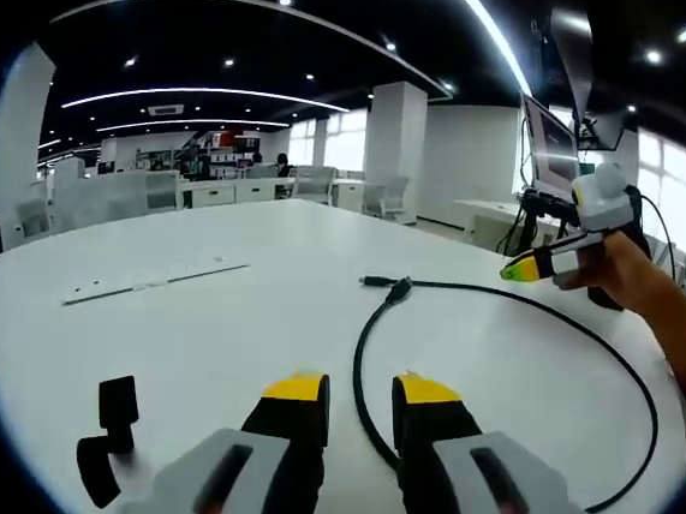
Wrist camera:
(1) distance from camera to pixel x=509, y=113?
Solution: 335.1 centimetres
(2) Next: pixel x=260, y=244 or pixel x=198, y=121, which is closer to the camera?
Solution: pixel x=260, y=244
(3) Depth of pixel x=183, y=119 from the viewer?
Solution: 502.6 centimetres
(4) Camera-to-pixel x=530, y=344 range?
Solution: 19.4 centimetres
(5) is pixel x=357, y=255 behind pixel x=511, y=432 depth-wise
Solution: yep
(6) need distance pixel x=198, y=121 to pixel x=530, y=344
Solution: 775.9 centimetres
(7) What's the length of the vector from pixel x=509, y=113 to pixel x=357, y=255?
Solution: 496.7 centimetres
